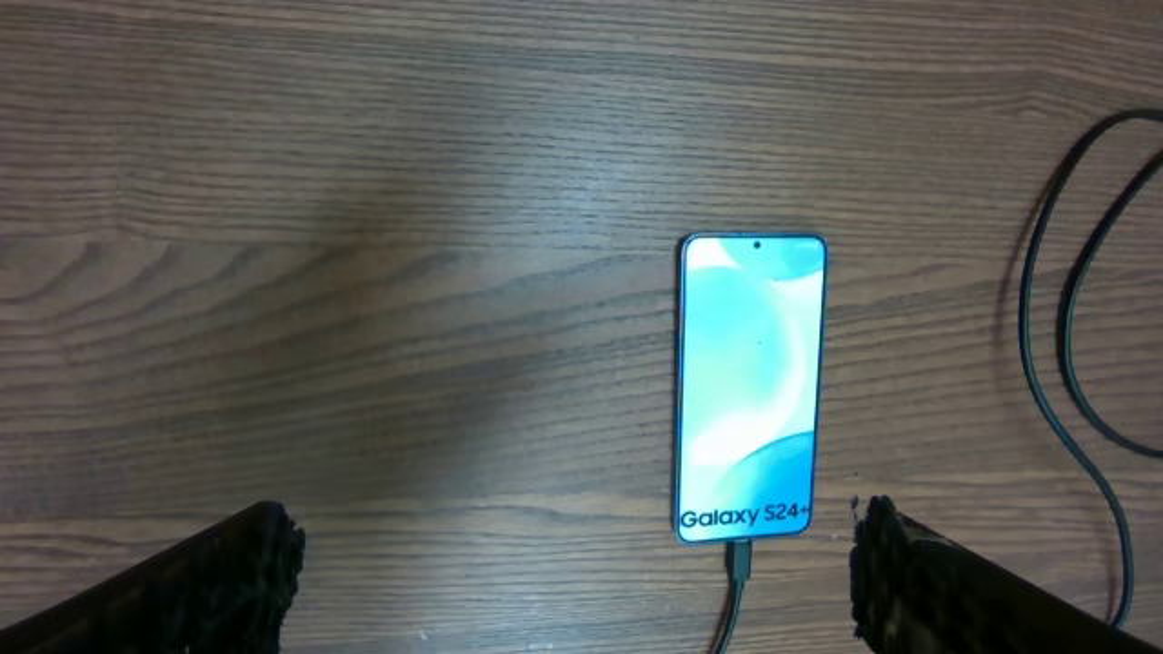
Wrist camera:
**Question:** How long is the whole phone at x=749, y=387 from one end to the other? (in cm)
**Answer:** 15.7cm.

